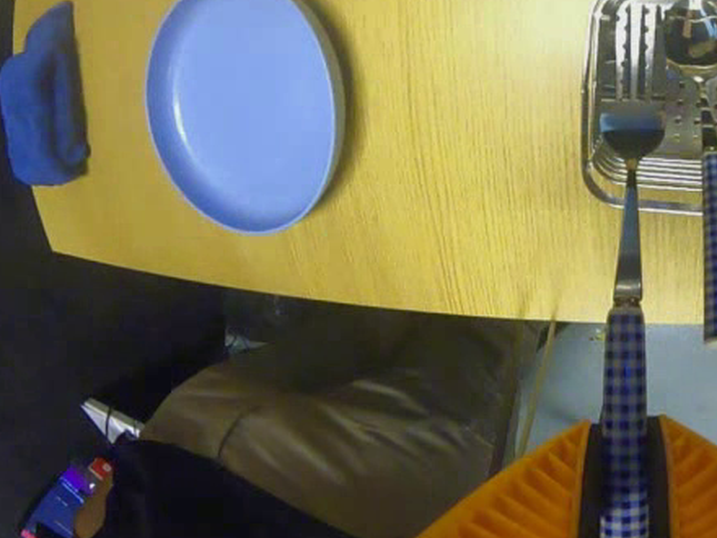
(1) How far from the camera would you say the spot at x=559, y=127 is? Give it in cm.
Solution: 28.4
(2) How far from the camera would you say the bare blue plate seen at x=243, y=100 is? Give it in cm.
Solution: 39.2
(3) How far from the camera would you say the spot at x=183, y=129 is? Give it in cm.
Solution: 42.8
